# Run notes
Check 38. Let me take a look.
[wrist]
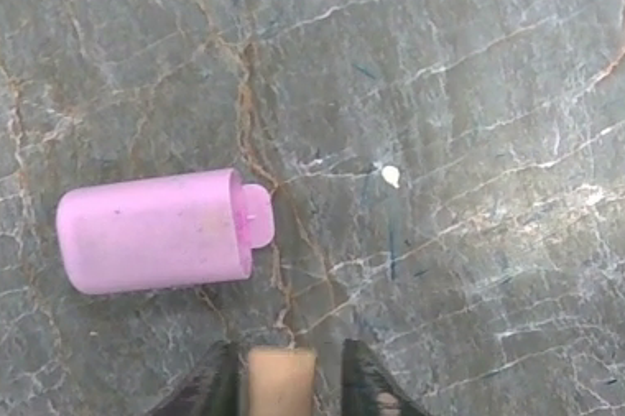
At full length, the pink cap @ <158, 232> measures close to 4.6 centimeters.
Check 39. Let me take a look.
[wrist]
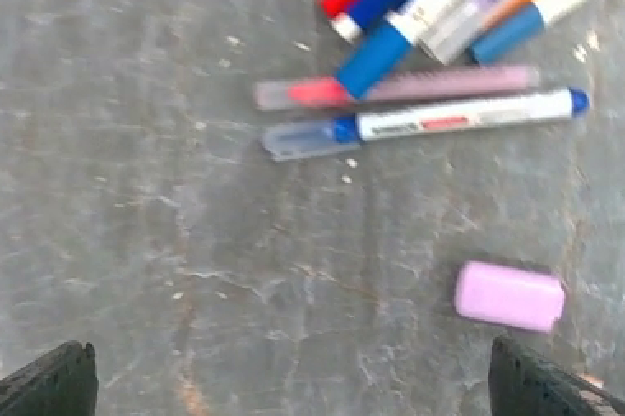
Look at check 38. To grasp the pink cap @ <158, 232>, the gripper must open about 2.3 centimeters.
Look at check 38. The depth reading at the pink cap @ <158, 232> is 14.7 centimeters.
